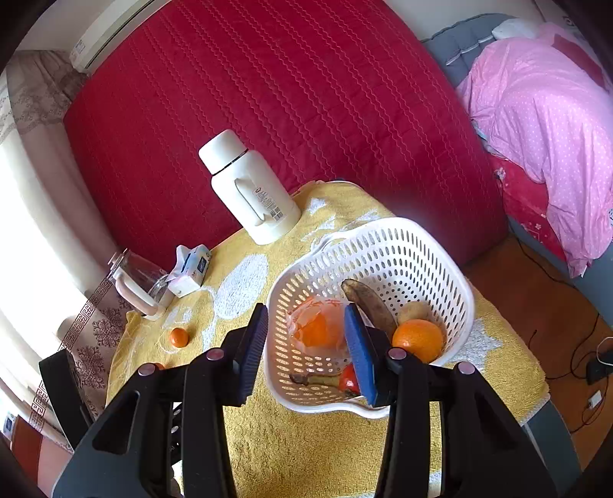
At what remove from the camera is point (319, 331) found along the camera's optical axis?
0.176 metres

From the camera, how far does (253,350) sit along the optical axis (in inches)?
3.64

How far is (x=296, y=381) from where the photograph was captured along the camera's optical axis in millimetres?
175

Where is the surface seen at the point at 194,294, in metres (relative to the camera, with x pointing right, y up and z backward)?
(-0.264, -0.104, -0.520)

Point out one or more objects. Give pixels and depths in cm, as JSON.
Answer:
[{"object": "dark banana", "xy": [368, 303], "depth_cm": 21.3}, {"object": "white perforated basket", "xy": [399, 245], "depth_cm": 23.5}, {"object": "bagged orange fruit", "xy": [318, 330], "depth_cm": 17.6}]

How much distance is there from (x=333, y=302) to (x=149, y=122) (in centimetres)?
110.4

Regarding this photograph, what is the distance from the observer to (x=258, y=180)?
437 millimetres

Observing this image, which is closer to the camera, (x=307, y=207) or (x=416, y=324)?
(x=416, y=324)

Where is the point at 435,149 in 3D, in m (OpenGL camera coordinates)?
(0.525, 0.406, -0.772)

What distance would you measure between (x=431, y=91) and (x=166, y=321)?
121.7 cm

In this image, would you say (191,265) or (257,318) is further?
(191,265)

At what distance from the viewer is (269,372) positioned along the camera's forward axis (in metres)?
0.169

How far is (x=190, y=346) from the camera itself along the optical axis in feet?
1.232

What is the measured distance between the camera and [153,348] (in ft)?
1.405

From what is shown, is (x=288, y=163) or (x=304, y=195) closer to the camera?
(x=304, y=195)

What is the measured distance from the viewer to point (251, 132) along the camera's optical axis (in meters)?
0.808

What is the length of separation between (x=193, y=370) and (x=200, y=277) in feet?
1.697

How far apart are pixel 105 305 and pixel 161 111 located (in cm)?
88.6
